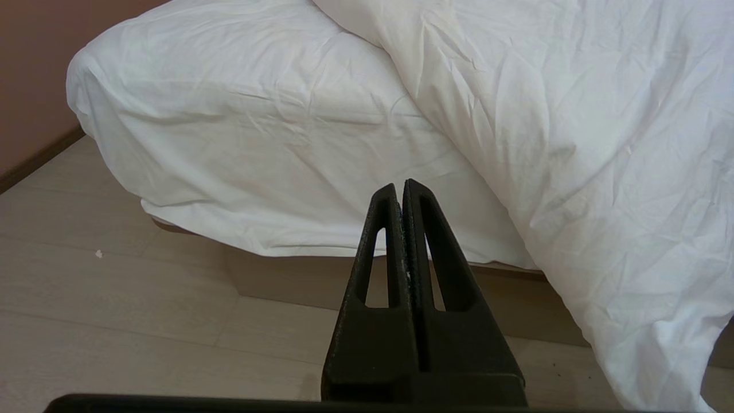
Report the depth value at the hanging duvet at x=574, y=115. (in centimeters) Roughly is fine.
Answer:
Close to 35 cm.
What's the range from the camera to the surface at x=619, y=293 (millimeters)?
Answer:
It's about 319 mm away.
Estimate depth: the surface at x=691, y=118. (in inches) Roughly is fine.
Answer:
Roughly 13 in from the viewpoint.
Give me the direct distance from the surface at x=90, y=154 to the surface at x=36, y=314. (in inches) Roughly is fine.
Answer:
26 in or so.
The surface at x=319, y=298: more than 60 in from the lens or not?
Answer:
No
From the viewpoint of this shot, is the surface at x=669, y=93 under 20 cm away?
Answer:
No
